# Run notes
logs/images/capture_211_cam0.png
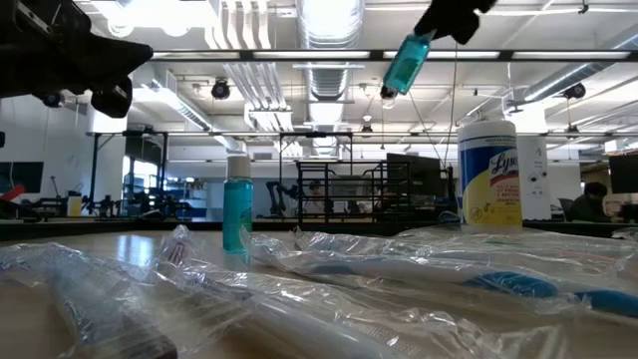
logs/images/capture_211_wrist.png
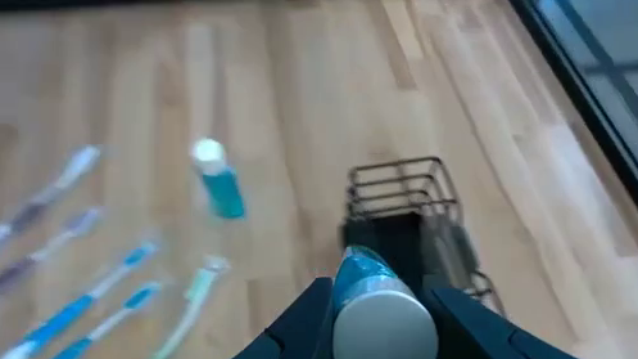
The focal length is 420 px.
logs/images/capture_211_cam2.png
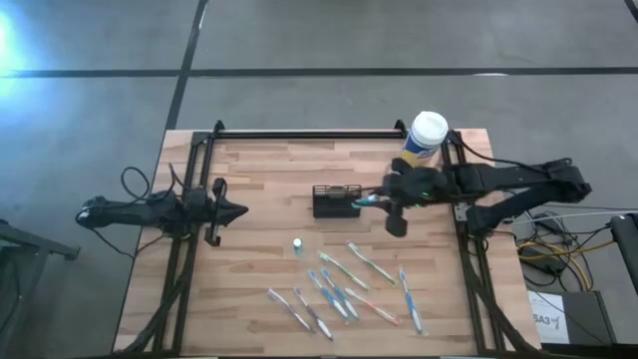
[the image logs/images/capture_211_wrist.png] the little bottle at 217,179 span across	2.8 cm
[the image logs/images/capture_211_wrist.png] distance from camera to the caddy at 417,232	38.2 cm
